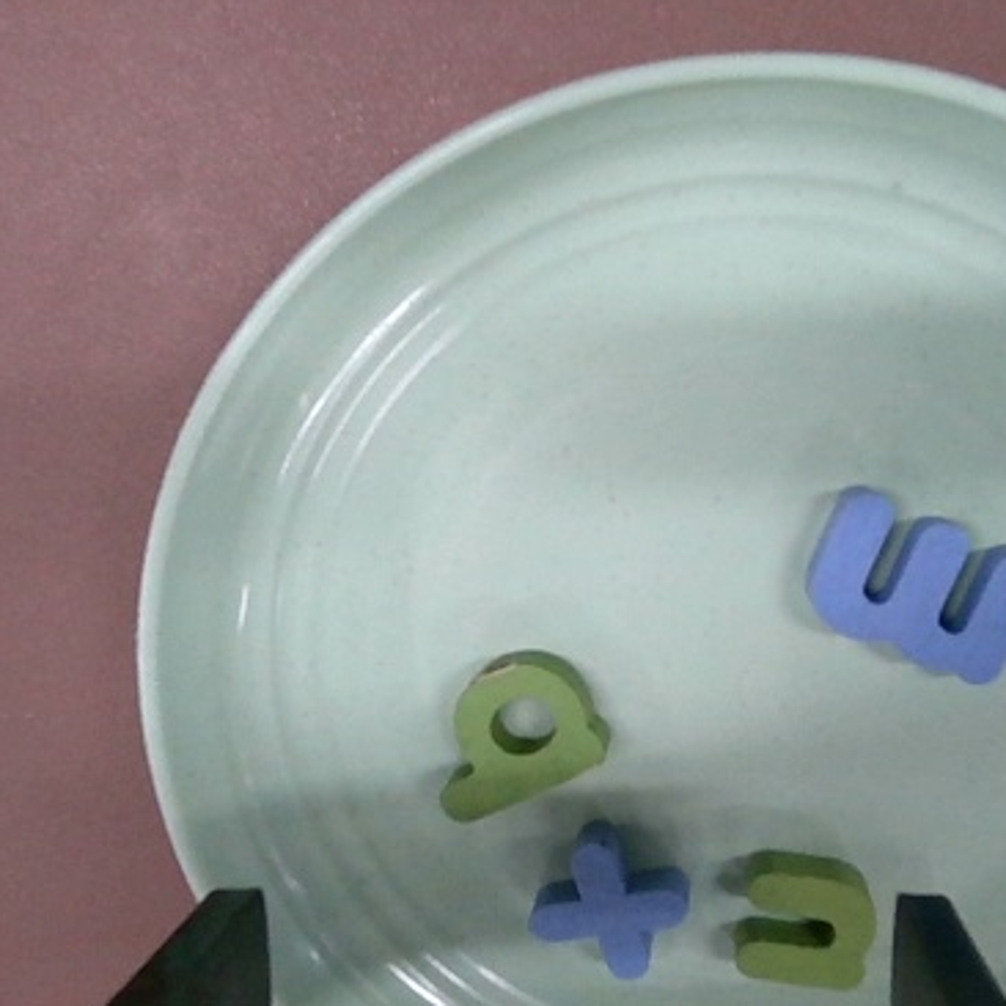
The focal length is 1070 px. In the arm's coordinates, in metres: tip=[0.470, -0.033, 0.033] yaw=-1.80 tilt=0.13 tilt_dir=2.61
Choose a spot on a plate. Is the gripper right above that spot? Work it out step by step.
Plate: pixel (562, 399)
Where the gripper would land: (595, 859)
Error right in the picture ≈ -0.004 m
Error up in the picture ≈ 0.082 m
Picture right, in the arm's axes = (cos(yaw), sin(yaw)) = (cos(-1.80), sin(-1.80)) = (-0.227, -0.974)
Picture up, in the arm's axes = (-sin(yaw), cos(yaw)) = (0.974, -0.227)
Move = error right × picture right + error up × picture up = -0.004 × (-0.227, -0.974) + 0.082 × (0.974, -0.227) = (0.081, -0.015) m
Goal = tip + move = (0.470, -0.033) + (0.081, -0.015) = (0.551, -0.048) m
Length of the move = √(0.081² + (-0.015)²) = 0.082 m
Lined up (within 0.02 m)? 0.082 ≥ 0.02, so no
